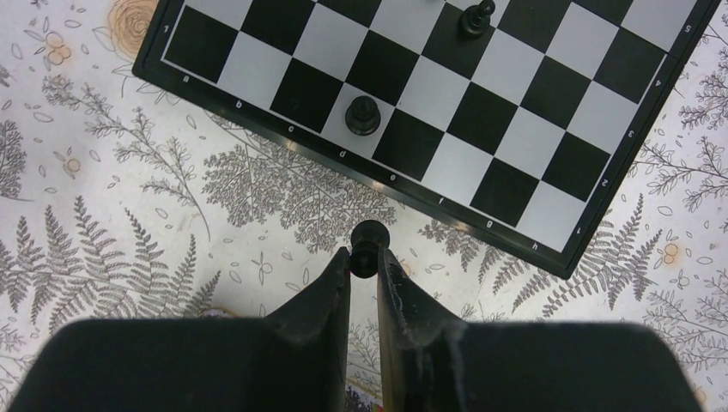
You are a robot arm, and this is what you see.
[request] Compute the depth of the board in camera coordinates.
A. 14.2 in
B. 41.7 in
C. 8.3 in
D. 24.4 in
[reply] C. 8.3 in
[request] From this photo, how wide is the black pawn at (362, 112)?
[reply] 0.7 in
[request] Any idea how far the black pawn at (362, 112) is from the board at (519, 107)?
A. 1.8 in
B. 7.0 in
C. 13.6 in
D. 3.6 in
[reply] D. 3.6 in
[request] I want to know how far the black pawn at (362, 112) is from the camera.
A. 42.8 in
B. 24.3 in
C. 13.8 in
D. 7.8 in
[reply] D. 7.8 in
